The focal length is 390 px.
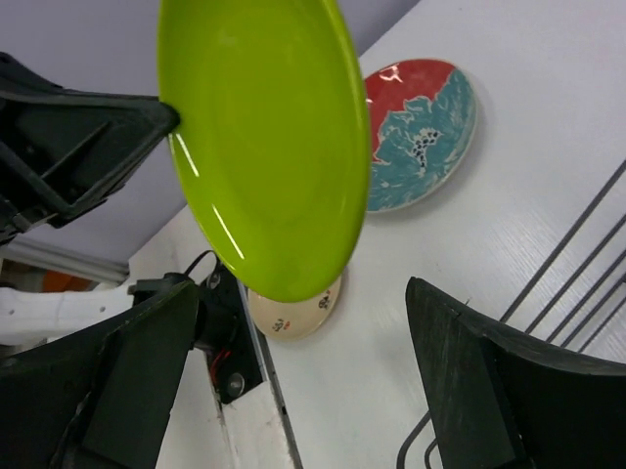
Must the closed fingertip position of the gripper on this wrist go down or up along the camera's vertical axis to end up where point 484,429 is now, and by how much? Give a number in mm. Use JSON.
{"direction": "down", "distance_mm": 22}

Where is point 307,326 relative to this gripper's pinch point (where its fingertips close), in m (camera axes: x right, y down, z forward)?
(-0.004, 0.089, 0.318)

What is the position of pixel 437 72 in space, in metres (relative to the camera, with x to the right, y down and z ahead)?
(0.147, -0.197, 0.459)

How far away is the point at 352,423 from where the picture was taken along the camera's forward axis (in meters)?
0.40

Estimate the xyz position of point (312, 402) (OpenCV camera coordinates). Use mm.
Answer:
(-3, 188, 438)

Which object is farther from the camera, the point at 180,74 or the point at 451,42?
the point at 451,42

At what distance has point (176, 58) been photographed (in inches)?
7.54

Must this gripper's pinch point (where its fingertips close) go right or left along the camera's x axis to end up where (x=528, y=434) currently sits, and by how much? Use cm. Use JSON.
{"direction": "right", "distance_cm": 4.2}

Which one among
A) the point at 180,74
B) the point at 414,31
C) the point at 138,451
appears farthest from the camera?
the point at 414,31

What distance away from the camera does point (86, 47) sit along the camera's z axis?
0.48 meters

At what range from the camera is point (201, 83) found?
0.636 feet

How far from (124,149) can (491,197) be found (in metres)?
0.34

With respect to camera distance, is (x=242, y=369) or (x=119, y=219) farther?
(x=119, y=219)

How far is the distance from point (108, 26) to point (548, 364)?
22.83 inches

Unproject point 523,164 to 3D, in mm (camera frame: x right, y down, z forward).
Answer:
(208, -72, 382)

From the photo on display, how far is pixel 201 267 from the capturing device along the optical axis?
0.64 metres

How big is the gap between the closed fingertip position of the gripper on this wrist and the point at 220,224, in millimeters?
84

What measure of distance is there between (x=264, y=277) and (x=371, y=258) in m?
0.28

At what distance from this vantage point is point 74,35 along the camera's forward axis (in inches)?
18.56

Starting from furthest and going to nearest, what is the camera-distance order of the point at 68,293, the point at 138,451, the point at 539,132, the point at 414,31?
the point at 414,31 > the point at 68,293 > the point at 539,132 > the point at 138,451

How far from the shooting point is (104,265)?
2.555ft

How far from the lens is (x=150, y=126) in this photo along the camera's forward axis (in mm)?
209

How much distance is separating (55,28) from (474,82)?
1.654 feet

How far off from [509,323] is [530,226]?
0.09 m

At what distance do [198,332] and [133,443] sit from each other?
0.41 meters

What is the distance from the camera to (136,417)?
0.10 meters

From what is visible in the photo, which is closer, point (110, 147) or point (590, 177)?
point (110, 147)
